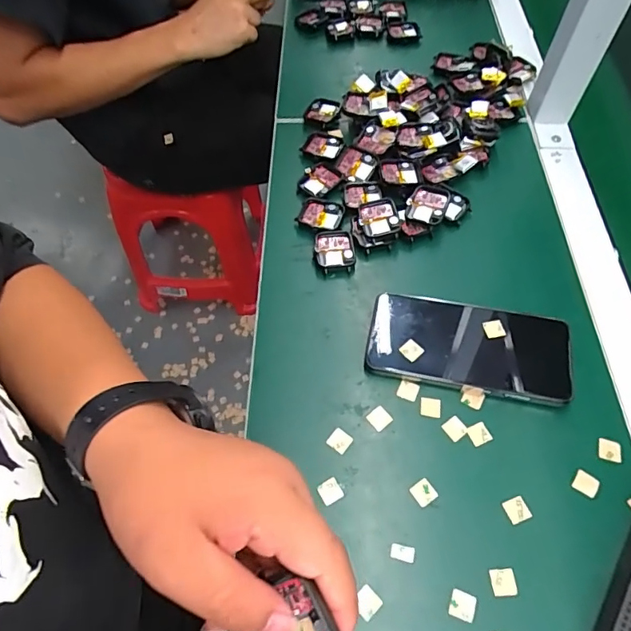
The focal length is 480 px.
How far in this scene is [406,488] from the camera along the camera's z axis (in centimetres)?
35.2

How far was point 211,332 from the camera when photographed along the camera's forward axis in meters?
1.247

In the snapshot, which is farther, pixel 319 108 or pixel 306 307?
pixel 319 108

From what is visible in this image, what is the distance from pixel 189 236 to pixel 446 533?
48.10 inches

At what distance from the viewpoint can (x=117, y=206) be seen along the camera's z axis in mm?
1018

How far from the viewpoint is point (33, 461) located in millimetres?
256

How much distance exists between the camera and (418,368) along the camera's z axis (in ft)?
1.283

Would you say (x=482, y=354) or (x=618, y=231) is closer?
(x=482, y=354)

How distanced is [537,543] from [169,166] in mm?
797

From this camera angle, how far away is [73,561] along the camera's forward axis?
0.884 feet

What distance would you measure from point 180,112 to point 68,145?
1837mm

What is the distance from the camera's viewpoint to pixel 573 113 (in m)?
0.538

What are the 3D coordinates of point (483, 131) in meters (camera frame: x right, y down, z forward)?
(0.182, -0.200, 0.517)

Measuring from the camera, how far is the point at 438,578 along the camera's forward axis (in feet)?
1.056

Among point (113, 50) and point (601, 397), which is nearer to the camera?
point (601, 397)

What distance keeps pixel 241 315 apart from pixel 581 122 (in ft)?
3.083

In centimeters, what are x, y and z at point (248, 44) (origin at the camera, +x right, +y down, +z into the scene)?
(-9.4, -38.1, 66.9)

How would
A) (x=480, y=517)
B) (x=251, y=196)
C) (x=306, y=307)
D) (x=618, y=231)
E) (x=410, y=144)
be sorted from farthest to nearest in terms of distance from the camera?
(x=251, y=196)
(x=618, y=231)
(x=410, y=144)
(x=306, y=307)
(x=480, y=517)

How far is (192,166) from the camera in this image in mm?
867

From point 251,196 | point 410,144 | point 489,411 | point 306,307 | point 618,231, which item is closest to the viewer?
point 489,411

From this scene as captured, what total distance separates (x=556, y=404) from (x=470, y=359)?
0.072 metres

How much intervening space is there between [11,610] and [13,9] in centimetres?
63.0

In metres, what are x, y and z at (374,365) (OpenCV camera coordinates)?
(0.049, 0.042, 0.399)
